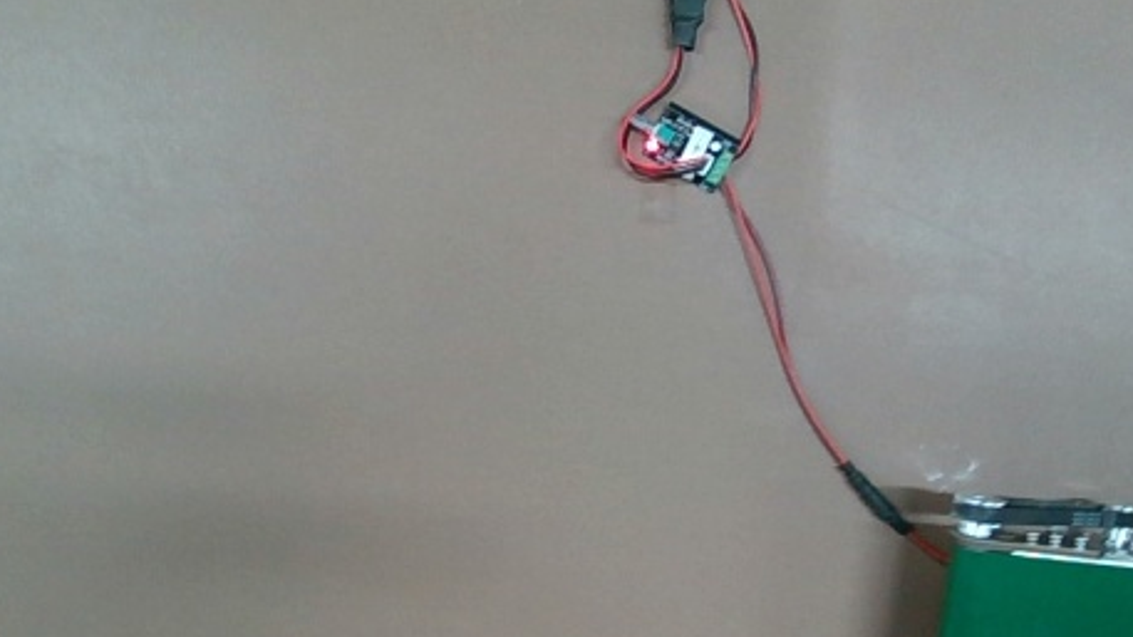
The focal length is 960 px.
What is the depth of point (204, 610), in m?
0.602
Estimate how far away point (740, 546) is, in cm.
60.9
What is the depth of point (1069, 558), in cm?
54.4
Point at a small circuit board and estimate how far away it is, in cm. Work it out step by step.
Position in the image: (683, 137)
Endpoints: (653, 125), (728, 169)
Size in pixels = sqrt((728 - 653)**2 + (169 - 125)**2) = 87 px
True size ~ 5.1 cm
Distance from the camera = focal length * true size / size in pixels = 960 * 5.1 / 87 = 56.3 cm
